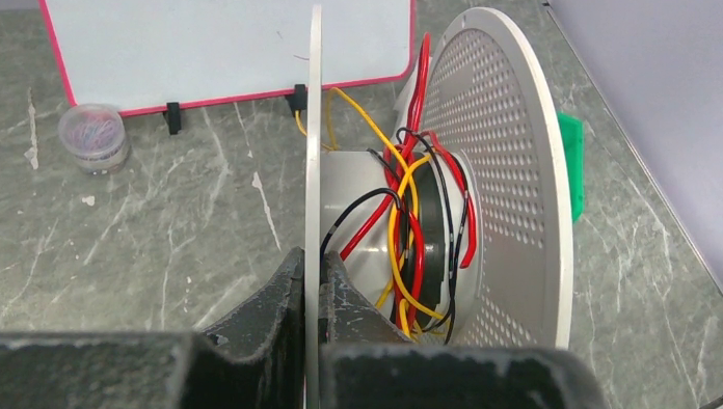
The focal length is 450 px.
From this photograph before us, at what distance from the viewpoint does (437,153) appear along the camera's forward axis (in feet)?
0.57

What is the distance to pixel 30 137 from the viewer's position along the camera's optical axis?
461mm

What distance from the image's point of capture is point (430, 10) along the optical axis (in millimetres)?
737

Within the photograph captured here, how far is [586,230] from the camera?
0.64 m

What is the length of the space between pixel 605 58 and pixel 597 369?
0.55 m

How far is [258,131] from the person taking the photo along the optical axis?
1.802 ft

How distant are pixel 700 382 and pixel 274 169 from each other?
0.61m

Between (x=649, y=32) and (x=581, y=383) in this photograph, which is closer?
(x=581, y=383)

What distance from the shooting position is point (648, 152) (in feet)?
2.58

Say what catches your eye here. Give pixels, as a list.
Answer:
- small clear jar [95, 135]

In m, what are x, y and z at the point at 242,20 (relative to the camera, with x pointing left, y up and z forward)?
(0.135, 0.209, 0.499)

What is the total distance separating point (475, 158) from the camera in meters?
0.17

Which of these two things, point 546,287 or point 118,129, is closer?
point 546,287

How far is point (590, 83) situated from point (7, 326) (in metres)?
0.88

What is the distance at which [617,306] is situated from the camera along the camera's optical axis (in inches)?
23.92

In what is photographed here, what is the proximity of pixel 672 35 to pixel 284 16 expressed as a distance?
60.5 centimetres

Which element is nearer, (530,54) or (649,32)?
(530,54)

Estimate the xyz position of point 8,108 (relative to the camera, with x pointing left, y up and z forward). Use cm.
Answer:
(38.8, 10.6, 46.7)
